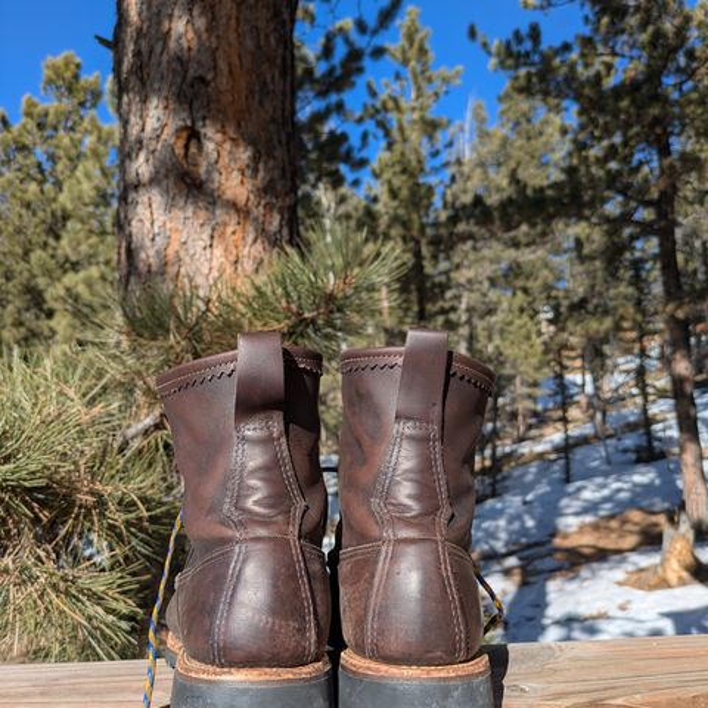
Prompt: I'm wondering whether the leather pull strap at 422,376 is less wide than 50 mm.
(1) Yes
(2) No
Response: 1

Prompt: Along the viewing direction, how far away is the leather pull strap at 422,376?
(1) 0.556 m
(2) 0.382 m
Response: 1

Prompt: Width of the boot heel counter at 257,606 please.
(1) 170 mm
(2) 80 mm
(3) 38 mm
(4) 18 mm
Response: 2

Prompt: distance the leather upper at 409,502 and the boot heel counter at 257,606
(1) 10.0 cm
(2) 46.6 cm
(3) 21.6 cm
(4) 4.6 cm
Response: 1

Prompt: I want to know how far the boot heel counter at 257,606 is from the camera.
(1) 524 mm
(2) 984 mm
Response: 1

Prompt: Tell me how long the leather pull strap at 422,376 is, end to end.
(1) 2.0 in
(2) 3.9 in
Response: 1

